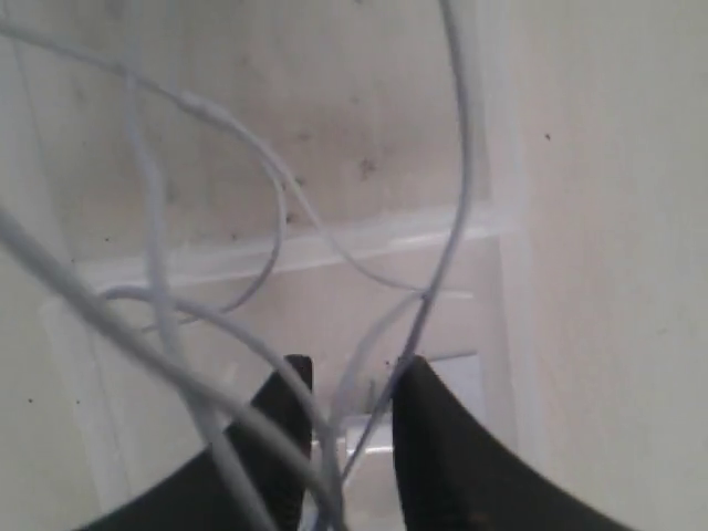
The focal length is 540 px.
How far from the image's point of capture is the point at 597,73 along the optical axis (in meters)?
0.136

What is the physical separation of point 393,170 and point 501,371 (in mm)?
62

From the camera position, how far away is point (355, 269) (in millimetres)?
138

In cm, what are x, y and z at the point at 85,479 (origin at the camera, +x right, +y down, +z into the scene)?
(-6.9, 6.1, 14.2)

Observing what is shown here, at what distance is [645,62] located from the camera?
136 mm

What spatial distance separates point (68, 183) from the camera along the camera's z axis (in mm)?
128

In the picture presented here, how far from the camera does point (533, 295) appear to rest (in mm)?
144

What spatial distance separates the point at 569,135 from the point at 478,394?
71 millimetres

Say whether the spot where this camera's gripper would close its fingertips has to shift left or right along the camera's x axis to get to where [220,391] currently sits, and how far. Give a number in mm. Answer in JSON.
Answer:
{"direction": "left", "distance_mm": 33}

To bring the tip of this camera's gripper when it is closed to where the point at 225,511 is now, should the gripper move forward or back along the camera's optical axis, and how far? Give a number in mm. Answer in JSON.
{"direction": "back", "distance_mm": 57}

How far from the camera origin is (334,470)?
14.5cm

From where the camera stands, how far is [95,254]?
13.1 cm

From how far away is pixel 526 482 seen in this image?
0.072m

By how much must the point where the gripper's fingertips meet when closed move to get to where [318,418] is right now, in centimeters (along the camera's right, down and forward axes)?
(-0.8, 1.3, 2.2)

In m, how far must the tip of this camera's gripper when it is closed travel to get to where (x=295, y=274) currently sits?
0.032

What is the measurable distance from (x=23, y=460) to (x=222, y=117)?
0.101 metres

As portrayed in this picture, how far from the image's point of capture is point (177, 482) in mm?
71

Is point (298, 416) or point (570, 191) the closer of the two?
point (298, 416)

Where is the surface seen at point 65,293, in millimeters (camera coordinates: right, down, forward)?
(-68, 12, 131)

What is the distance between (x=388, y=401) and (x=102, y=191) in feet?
0.290

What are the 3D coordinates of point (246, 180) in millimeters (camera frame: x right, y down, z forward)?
(-26, -15, 131)

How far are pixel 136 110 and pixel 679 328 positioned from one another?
151mm

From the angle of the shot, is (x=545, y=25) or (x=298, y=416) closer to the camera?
(x=298, y=416)

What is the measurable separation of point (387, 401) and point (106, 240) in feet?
0.266
